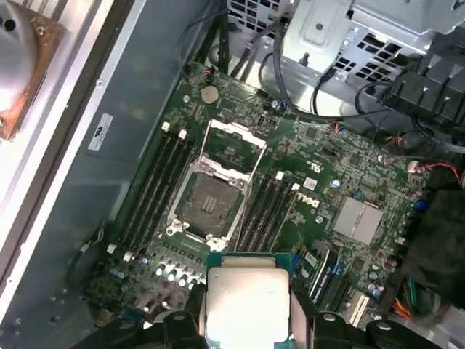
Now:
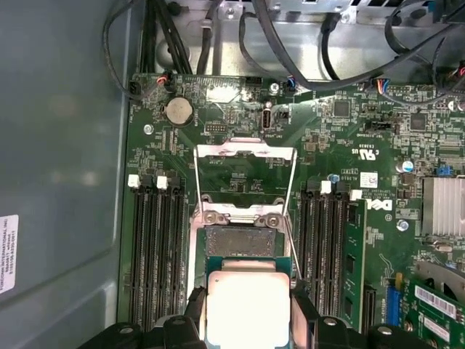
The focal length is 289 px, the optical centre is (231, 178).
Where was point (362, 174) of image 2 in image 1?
[307, 178]
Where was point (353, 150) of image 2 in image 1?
[308, 161]
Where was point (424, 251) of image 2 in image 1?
[326, 241]
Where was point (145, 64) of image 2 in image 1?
[200, 55]
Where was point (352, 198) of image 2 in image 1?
[292, 188]
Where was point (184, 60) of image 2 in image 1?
[225, 63]
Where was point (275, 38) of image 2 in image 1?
[278, 75]
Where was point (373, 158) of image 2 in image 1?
[318, 171]
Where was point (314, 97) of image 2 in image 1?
[297, 119]
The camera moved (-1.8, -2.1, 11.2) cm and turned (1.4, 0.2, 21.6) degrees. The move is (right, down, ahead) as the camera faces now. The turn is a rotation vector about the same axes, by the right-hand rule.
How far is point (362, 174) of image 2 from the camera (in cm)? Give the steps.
In image 1: (307, 178)
Lens distortion: small
With the camera's turn undone = (307, 178) rotated by (-1.4, -0.2, -21.6) degrees = (302, 157)
Parallax in x = 302 - 362 = -60 px
Pixels from centre = 302 - 231 = 71 px
Depth = (focal length · move right - pixels from centre · move ahead) / parallax = (289 · (-1.8) - 71 · 11.2) / (-60) = (-520.2 - 795.2) / (-60) = -1315.4 / (-60) = 21.9 cm
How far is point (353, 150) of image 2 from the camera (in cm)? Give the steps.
In image 1: (308, 161)
Lens distortion: small
With the camera's turn undone = (308, 161) rotated by (-1.4, -0.2, -21.6) degrees = (296, 141)
Parallax in x = 296 - 353 = -57 px
Pixels from centre = 296 - 231 = 65 px
Depth = (focal length · move right - pixels from centre · move ahead) / parallax = (289 · (-1.8) - 65 · 11.2) / (-57) = (-520.2 - 728) / (-57) = -1248.2 / (-57) = 21.9 cm
